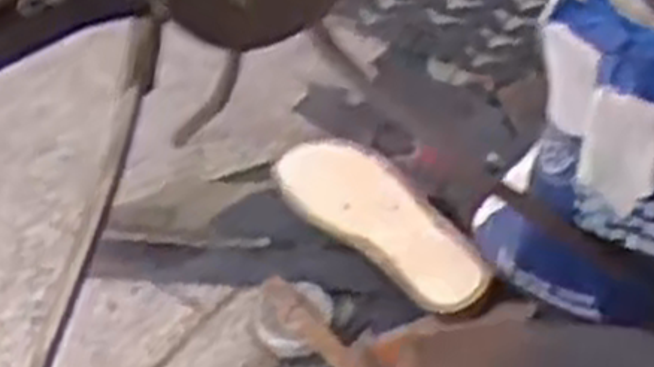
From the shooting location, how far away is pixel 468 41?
1.088 metres

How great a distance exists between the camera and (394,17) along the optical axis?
3.626 feet

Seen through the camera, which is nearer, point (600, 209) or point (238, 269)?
point (600, 209)

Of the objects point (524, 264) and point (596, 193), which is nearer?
point (596, 193)

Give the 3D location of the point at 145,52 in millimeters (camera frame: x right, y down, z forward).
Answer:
(-95, -69, 655)

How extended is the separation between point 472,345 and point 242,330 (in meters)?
0.534

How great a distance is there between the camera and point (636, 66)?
2.363 ft

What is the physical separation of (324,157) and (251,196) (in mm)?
68

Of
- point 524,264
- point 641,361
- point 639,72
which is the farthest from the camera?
point 524,264

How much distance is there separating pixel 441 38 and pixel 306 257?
9.85 inches

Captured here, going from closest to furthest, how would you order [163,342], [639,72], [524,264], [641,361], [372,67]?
[641,361]
[639,72]
[524,264]
[163,342]
[372,67]

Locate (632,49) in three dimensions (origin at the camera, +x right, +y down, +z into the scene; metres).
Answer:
(0.186, -0.082, 0.719)

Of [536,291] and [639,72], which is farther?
[536,291]

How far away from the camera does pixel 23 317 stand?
98.6 cm

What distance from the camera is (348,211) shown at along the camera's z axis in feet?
3.197

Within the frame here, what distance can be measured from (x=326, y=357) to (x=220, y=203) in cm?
17.9

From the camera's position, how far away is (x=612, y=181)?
710mm

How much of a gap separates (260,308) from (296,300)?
0.108 feet

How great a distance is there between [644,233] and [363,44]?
0.423 m

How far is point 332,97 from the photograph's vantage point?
1.082 metres

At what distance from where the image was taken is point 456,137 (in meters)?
1.011

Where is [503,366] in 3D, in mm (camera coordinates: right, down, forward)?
(62, 65, 417)

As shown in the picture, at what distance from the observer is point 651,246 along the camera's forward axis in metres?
0.735
